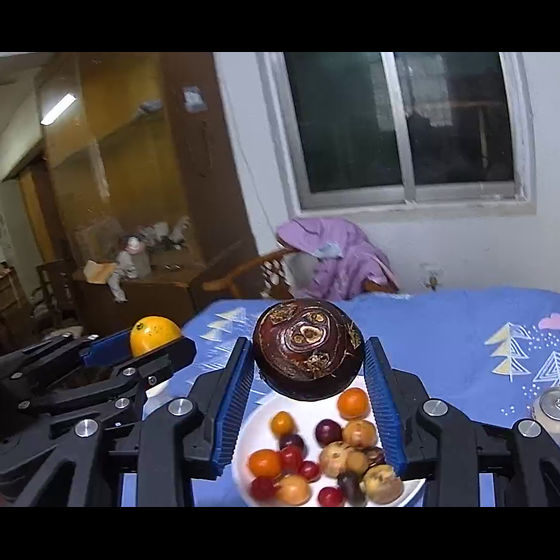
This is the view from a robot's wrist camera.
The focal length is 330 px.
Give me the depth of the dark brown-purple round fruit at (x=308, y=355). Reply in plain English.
Around 11.0 cm.
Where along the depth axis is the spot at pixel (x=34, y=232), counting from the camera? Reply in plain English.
I'd say 355.0 cm.
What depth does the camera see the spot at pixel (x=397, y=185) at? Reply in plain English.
Looks like 142.4 cm.
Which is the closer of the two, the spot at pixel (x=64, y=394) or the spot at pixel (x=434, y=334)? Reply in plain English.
The spot at pixel (x=64, y=394) is the nearer one.
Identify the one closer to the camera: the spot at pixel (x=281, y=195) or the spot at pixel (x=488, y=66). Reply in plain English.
Closer: the spot at pixel (x=488, y=66)
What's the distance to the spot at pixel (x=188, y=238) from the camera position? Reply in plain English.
Somewhere near 148.6 cm.
